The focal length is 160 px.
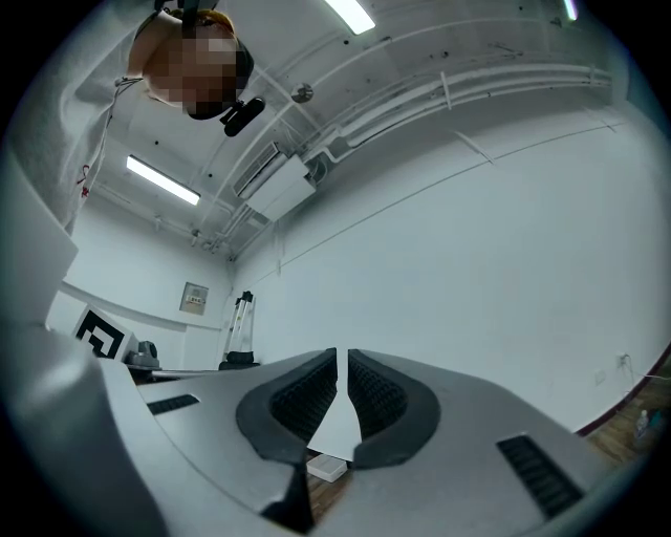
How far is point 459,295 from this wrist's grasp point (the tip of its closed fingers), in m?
1.074

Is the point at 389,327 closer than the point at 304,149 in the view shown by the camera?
Yes

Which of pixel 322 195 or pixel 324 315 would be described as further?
pixel 322 195

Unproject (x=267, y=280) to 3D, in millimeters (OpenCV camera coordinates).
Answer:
(-976, 178, 2136)

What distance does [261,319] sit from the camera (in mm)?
1928

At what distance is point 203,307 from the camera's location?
239.3 centimetres

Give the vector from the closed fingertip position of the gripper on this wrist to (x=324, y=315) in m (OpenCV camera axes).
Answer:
(-0.103, 0.370, 1.276)

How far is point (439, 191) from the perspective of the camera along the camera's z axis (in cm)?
114.2

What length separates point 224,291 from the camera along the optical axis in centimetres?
282.8

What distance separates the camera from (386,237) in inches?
51.22

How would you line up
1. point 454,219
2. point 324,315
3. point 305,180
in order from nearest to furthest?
point 454,219
point 324,315
point 305,180

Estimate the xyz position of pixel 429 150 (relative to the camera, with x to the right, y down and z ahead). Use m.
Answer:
(0.996, -1.266, 1.331)

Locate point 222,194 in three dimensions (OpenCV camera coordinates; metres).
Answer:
(-1.867, -1.204, 2.132)

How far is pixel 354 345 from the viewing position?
3.679 feet

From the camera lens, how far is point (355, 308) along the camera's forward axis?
122.9cm

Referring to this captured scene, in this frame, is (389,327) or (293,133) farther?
(293,133)

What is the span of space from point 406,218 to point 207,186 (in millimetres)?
2919

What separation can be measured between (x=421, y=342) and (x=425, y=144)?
1998 mm

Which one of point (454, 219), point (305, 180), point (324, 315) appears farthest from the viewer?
point (305, 180)

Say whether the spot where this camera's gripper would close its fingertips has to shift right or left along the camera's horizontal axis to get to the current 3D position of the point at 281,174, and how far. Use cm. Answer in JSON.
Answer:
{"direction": "left", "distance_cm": 64.8}

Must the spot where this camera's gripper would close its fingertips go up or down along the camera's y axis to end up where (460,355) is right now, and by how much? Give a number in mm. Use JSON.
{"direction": "down", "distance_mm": 454}

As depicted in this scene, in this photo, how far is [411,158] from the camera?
1434mm

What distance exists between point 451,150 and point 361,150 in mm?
1285

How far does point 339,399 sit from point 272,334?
3.542ft

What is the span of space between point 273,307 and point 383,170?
6.887 feet

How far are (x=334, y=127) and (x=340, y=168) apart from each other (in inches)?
28.41

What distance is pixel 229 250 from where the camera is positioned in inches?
119.29
